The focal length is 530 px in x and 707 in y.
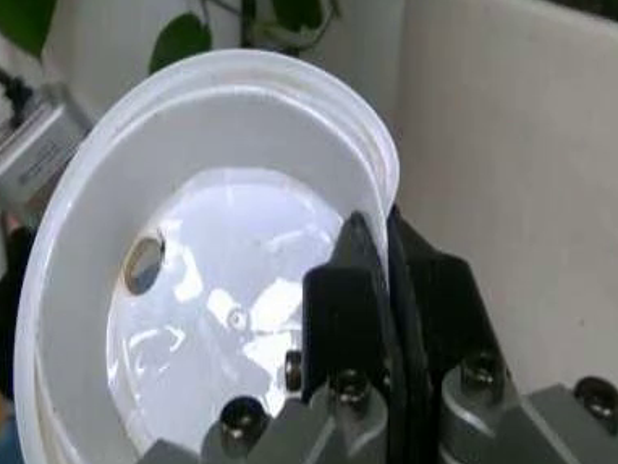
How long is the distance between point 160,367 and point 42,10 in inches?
21.26

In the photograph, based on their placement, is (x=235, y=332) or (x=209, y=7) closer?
(x=235, y=332)

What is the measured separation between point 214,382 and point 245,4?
0.73m

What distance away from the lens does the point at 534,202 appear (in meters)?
0.29

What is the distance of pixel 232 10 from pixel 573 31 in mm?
619

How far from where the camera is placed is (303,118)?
0.565 ft

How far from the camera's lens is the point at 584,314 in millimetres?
291

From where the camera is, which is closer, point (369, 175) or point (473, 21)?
point (369, 175)

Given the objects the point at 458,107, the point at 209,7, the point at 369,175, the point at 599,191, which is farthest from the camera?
the point at 209,7

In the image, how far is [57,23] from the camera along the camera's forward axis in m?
0.69

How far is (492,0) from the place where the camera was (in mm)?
296

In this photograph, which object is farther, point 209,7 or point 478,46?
point 209,7

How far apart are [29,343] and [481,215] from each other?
0.843 feet

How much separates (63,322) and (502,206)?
245mm

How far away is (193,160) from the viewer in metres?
0.19

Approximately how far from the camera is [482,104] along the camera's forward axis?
31.2 centimetres

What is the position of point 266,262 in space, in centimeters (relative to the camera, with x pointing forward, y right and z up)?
(17.6, -1.4, -0.8)

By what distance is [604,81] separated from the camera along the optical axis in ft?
0.83

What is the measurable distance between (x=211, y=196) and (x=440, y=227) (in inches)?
8.58

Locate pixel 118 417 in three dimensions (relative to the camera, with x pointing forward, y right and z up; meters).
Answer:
(0.167, -0.061, -0.045)

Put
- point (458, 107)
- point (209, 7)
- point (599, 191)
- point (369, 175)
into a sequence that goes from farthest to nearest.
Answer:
point (209, 7)
point (458, 107)
point (599, 191)
point (369, 175)

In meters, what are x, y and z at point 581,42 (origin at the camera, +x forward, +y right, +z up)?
(0.258, 0.136, 0.071)

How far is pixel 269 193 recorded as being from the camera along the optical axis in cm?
18.3
